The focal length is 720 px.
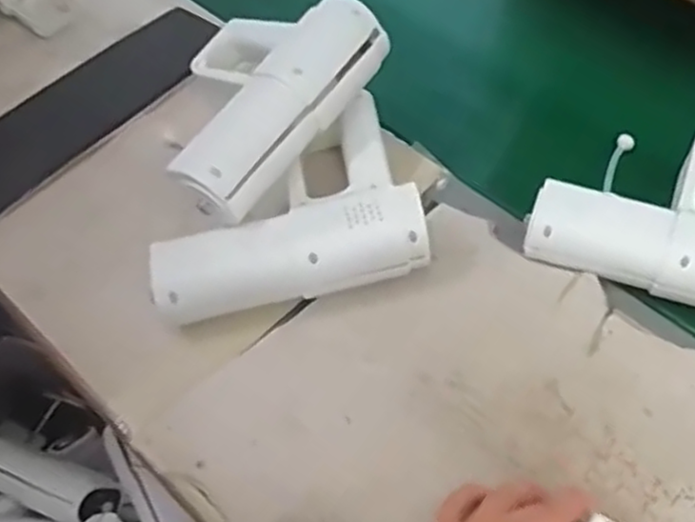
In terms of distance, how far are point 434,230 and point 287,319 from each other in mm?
141

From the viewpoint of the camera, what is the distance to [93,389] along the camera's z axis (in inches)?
21.89

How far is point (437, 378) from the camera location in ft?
1.699

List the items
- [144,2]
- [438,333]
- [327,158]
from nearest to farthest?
1. [438,333]
2. [327,158]
3. [144,2]

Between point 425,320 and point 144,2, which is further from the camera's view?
point 144,2

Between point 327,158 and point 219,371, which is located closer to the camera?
point 219,371

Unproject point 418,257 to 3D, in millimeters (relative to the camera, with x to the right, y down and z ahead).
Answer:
(57, -2, 551)

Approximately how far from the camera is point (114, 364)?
55.8 cm

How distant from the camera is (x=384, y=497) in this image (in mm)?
478

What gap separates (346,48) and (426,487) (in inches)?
13.45

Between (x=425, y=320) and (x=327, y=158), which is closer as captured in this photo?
(x=425, y=320)

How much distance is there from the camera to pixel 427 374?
52.0cm

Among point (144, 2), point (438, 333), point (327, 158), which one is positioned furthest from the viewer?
point (144, 2)

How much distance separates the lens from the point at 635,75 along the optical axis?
0.840 meters

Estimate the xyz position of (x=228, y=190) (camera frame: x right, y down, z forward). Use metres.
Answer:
(-0.084, -0.050, 0.536)

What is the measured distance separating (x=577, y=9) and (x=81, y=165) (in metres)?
0.592

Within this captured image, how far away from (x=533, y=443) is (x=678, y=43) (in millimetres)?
558

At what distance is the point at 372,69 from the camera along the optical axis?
0.598 m

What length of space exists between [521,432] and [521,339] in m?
0.073

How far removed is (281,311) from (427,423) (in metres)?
0.148

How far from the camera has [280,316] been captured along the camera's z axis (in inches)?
22.38

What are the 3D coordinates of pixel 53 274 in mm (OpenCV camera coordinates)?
(-245, 13, 635)

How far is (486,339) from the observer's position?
53.4cm
